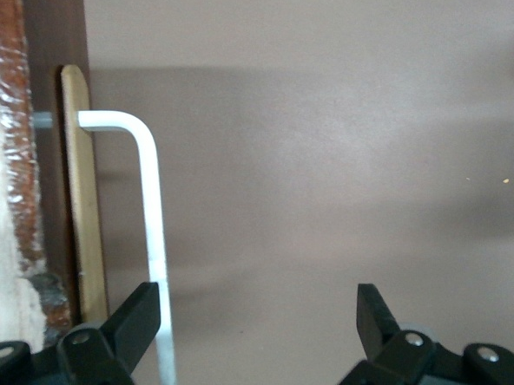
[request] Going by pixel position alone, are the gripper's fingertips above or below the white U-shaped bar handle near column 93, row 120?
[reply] The gripper's fingertips appear below the white U-shaped bar handle near column 93, row 120 in the image.
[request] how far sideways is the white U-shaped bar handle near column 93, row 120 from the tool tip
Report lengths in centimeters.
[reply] Roughly 7.0 centimeters left for the white U-shaped bar handle near column 93, row 120.
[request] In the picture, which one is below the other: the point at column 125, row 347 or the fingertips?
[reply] The point at column 125, row 347 appears below the fingertips in the picture.
